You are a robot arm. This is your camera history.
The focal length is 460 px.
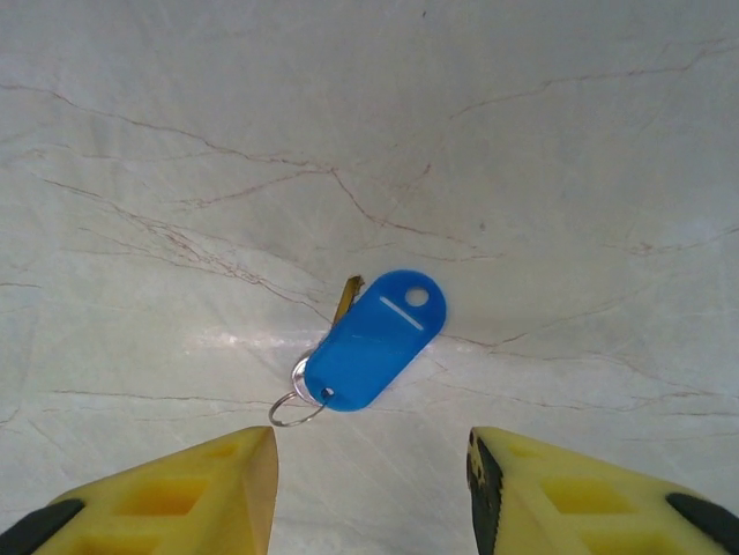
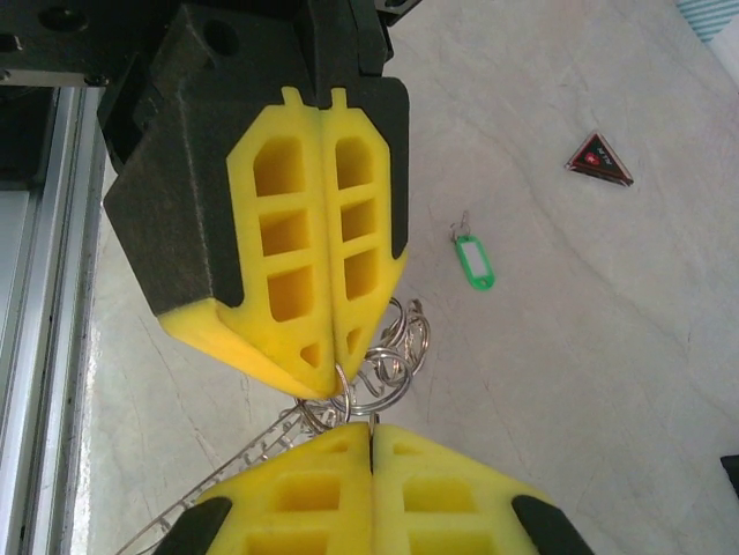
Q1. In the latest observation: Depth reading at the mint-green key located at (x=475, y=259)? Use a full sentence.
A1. The distance from the camera to the mint-green key located at (x=475, y=259) is 359 millimeters.

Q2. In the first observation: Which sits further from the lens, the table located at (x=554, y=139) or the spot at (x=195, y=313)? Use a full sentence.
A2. When the spot at (x=195, y=313) and the table located at (x=554, y=139) are compared by camera distance, the farther is the spot at (x=195, y=313).

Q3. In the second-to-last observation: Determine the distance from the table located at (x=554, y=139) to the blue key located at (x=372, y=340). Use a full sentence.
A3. The 3D distance between the table located at (x=554, y=139) and the blue key located at (x=372, y=340) comes to 67 millimeters.

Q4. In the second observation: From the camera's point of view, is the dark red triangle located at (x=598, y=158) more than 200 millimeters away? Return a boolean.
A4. true

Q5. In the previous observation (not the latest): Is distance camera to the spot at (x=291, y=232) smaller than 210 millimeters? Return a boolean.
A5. true

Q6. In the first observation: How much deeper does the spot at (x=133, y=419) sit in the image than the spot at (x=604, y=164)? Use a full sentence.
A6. The spot at (x=133, y=419) is more remote from the camera than the spot at (x=604, y=164) by 45 millimeters.

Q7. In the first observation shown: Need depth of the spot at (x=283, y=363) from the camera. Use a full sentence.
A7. Relative to the camera, the spot at (x=283, y=363) sits at a depth of 134 millimeters.

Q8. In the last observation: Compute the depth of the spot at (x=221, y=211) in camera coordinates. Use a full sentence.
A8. The depth of the spot at (x=221, y=211) is 73 millimeters.

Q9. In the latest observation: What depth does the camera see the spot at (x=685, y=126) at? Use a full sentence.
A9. The spot at (x=685, y=126) has a depth from the camera of 506 millimeters.

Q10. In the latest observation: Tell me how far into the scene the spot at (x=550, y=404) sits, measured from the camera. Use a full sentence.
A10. The camera sees the spot at (x=550, y=404) at a depth of 319 millimeters.

